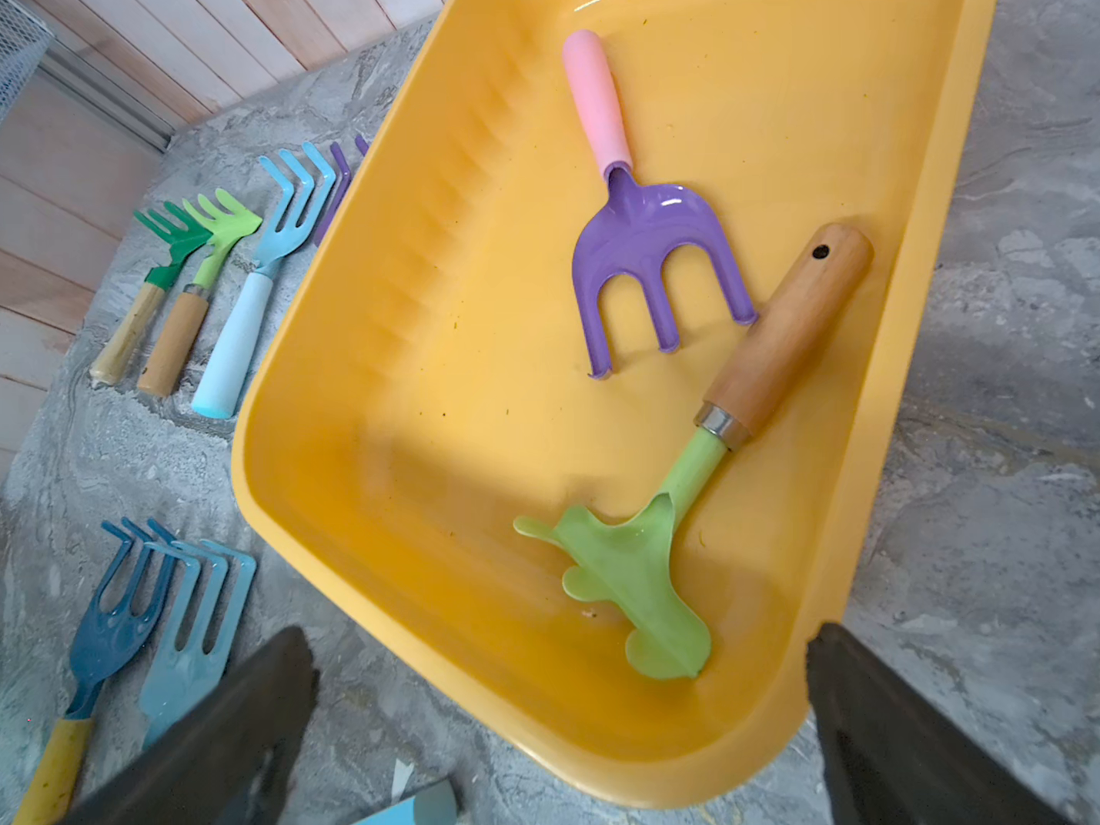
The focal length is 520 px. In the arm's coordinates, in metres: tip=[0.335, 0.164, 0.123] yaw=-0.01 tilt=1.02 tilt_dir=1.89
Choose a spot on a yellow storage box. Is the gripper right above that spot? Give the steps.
Yellow storage box: pixel (414, 305)
Spot straight below the gripper: (701, 652)
Offset right in the image ≈ -0.134 m
Offset up in the image ≈ 0.153 m
Image right, in the arm's axes = (cos(yaw), sin(yaw)) = (cos(-0.01), sin(-0.01)) = (1.000, -0.010)
Image up, in the arm's axes = (-sin(yaw), cos(yaw)) = (0.010, 1.000)
Move = offset right × image right + offset up × image up = -0.134 × (1.000, -0.010) + 0.153 × (0.010, 1.000) = (-0.132, 0.154) m
New position = tip + move = (0.335, 0.164) + (-0.132, 0.154) = (0.203, 0.318) m
Length of the move = √((-0.132)² + 0.154²) = 0.203 m
Lined up (within 0.02 m)? 0.203 ≥ 0.02, so no
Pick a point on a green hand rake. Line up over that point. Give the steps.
Green hand rake: pixel (636, 579)
Spot straight below the gripper: (701, 652)
Offset right in the image ≈ -0.020 m
Offset up in the image ≈ 0.021 m
Image right, in the arm's axes = (cos(yaw), sin(yaw)) = (cos(-0.01), sin(-0.01)) = (1.000, -0.010)
Image up, in the arm's axes = (-sin(yaw), cos(yaw)) = (0.010, 1.000)
Move = offset right × image right + offset up × image up = -0.020 × (1.000, -0.010) + 0.021 × (0.010, 1.000) = (-0.020, 0.021) m
New position = tip + move = (0.335, 0.164) + (-0.020, 0.021) = (0.315, 0.185) m
Length of the move = √((-0.020)² + 0.021²) = 0.029 m
Already lined up (within 0.02 m)? 0.029 ≥ 0.02, so no
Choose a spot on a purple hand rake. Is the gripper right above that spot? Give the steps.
Purple hand rake: pixel (644, 242)
Spot straight below the gripper: (701, 652)
Offset right in the image ≈ -0.008 m
Offset up in the image ≈ 0.158 m
Image right, in the arm's axes = (cos(yaw), sin(yaw)) = (cos(-0.01), sin(-0.01)) = (1.000, -0.010)
Image up, in the arm's axes = (-sin(yaw), cos(yaw)) = (0.010, 1.000)
Move = offset right × image right + offset up × image up = -0.008 × (1.000, -0.010) + 0.158 × (0.010, 1.000) = (-0.006, 0.158) m
New position = tip + move = (0.335, 0.164) + (-0.006, 0.158) = (0.329, 0.322) m
Length of the move = √((-0.006)² + 0.158²) = 0.158 m
Lined up (within 0.02 m)? 0.158 ≥ 0.02, so no
